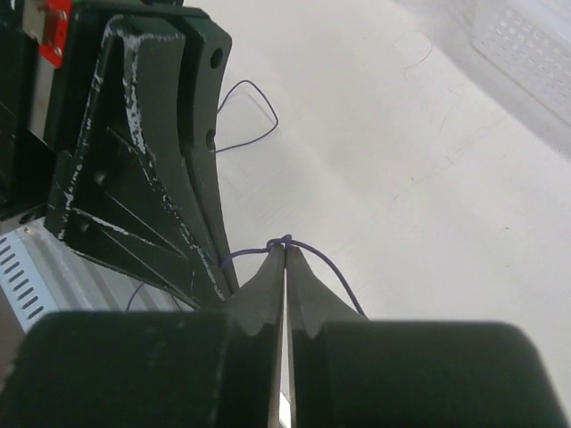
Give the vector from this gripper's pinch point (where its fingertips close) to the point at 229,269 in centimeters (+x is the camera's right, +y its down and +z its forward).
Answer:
(-2.4, 0.5, 0.3)

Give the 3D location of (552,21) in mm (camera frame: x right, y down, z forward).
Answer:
(206, -153, 268)

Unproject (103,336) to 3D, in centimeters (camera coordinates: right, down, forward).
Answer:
(-1.7, 1.1, 3.2)

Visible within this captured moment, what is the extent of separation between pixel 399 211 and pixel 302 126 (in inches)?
5.30

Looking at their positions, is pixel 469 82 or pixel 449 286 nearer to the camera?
pixel 449 286

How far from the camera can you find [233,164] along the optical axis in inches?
14.41

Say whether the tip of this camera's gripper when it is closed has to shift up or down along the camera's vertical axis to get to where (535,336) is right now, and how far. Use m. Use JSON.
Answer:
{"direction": "down", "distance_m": 0.086}

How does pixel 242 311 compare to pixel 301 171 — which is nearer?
pixel 242 311

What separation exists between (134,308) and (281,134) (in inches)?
9.02

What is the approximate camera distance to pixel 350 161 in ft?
1.174

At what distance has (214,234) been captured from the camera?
0.477 feet

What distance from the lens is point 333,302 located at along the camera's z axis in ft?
0.287

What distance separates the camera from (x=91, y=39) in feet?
0.311

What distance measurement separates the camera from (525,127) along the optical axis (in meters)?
0.356

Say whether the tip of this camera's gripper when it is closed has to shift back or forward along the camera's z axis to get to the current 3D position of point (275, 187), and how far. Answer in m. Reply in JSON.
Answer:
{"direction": "forward", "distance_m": 0.206}

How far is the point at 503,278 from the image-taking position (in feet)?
1.042

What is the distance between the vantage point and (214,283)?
0.150 meters

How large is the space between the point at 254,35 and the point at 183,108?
0.335 m

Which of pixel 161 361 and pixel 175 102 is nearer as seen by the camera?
pixel 161 361

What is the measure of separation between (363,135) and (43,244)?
350mm

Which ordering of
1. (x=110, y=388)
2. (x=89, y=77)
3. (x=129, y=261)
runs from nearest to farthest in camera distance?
(x=110, y=388)
(x=89, y=77)
(x=129, y=261)

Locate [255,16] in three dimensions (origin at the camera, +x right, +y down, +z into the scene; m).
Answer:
(-0.038, -0.245, 0.418)

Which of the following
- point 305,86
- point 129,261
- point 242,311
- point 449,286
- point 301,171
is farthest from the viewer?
point 305,86

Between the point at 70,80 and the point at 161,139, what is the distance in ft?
0.098

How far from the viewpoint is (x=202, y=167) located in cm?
13.8

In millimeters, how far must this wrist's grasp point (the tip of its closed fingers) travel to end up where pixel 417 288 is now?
215

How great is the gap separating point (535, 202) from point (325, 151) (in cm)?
21.1
